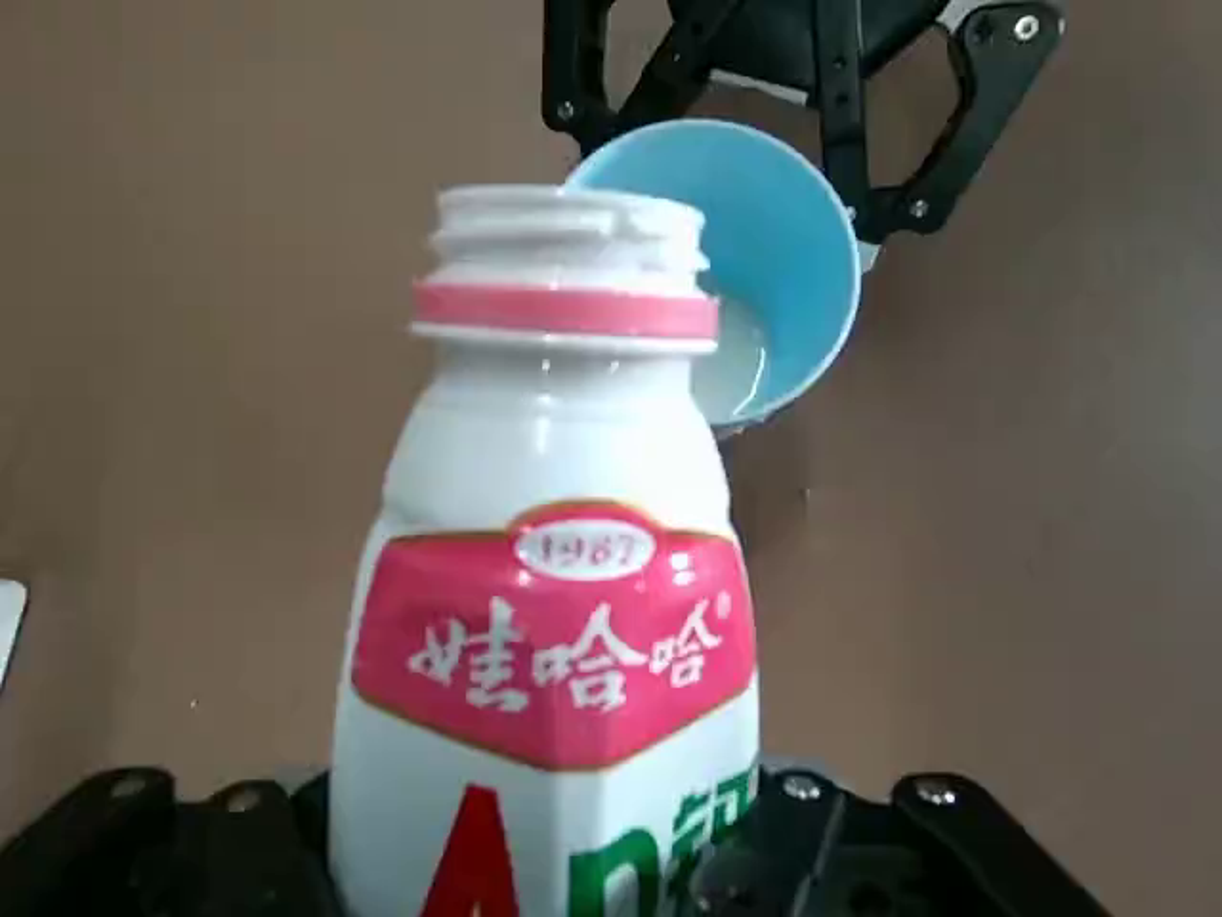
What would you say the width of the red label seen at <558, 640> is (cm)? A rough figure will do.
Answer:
3 cm
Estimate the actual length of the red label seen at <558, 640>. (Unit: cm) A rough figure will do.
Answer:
5 cm
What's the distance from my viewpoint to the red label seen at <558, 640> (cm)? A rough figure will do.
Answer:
8 cm
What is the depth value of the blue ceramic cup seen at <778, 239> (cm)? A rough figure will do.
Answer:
20 cm
